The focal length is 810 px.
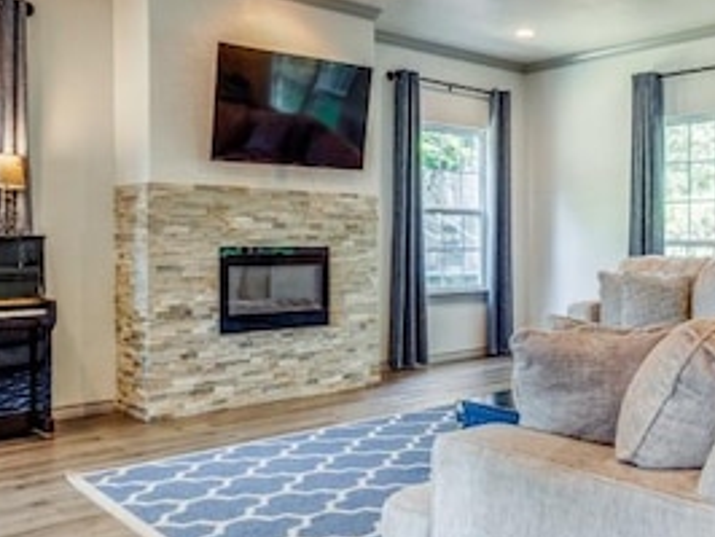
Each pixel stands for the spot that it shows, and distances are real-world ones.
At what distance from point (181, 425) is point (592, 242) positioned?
160 inches

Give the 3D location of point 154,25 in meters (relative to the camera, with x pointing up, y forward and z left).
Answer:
(1.51, 5.26, 1.21)

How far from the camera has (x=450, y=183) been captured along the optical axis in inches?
293

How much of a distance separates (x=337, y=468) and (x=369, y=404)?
153cm

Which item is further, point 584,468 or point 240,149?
point 240,149

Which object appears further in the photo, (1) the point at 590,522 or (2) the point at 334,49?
(2) the point at 334,49

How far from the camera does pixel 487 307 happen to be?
7.66 m

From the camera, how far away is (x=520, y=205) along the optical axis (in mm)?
7897

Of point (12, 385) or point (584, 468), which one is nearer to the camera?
point (584, 468)

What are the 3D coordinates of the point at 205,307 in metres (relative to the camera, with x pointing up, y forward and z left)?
(-0.25, 5.48, 0.94)

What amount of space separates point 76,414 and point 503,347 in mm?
3763

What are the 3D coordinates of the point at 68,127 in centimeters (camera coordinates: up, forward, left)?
(90, 546, 176)

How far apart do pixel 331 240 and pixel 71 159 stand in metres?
1.78

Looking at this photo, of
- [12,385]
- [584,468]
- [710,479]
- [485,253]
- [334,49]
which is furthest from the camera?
[485,253]

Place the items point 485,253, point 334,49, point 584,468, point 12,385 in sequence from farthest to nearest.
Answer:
point 485,253
point 334,49
point 12,385
point 584,468

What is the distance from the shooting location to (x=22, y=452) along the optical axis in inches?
185

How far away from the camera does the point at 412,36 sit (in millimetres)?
6953

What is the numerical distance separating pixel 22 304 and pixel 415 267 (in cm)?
312

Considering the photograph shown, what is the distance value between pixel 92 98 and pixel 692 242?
471 cm

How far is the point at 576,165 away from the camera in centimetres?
745

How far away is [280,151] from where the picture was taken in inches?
225

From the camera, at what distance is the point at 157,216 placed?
5.29 meters

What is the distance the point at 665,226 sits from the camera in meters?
6.74
